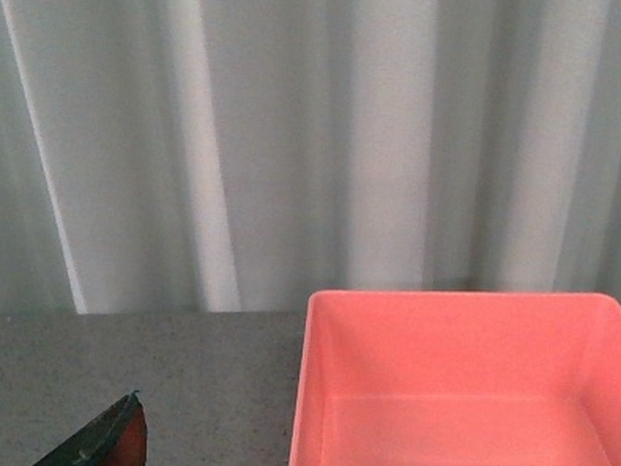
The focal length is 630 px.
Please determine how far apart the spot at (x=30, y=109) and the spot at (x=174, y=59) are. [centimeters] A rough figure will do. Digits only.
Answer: 13
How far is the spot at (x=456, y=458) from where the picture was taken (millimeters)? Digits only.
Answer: 463
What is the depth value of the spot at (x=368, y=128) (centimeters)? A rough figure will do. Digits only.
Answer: 58
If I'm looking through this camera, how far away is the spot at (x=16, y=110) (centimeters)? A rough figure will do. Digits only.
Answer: 60
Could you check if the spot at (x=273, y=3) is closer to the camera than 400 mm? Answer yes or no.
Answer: no
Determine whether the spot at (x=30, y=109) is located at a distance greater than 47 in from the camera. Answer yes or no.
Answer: no
